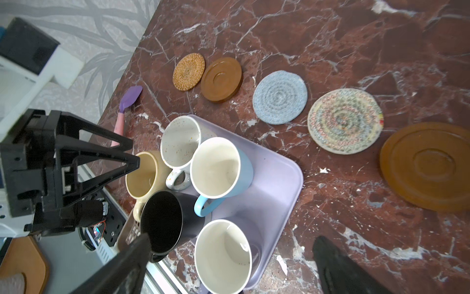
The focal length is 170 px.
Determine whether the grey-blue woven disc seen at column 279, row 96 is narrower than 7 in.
Yes
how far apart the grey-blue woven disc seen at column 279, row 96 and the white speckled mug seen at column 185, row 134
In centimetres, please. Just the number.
20.4
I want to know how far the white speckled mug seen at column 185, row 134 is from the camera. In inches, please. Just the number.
13.4
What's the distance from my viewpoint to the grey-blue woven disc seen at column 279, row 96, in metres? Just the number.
0.330
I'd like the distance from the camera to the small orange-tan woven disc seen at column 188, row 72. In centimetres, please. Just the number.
45.7
